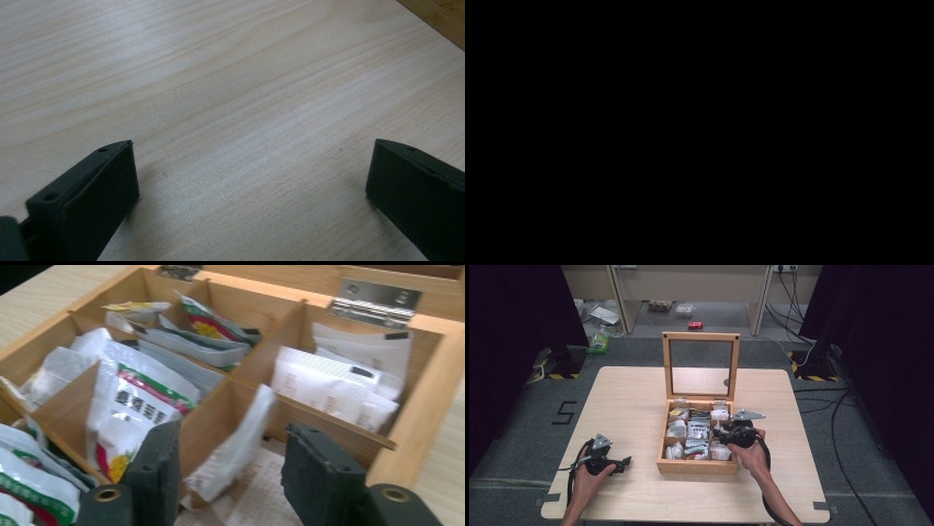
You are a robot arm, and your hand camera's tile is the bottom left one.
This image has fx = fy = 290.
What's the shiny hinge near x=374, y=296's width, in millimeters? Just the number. 18
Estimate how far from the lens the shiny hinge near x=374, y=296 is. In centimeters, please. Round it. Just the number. 15
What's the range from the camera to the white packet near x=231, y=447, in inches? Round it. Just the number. 4
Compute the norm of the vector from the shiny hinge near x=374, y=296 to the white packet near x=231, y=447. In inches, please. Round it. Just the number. 4
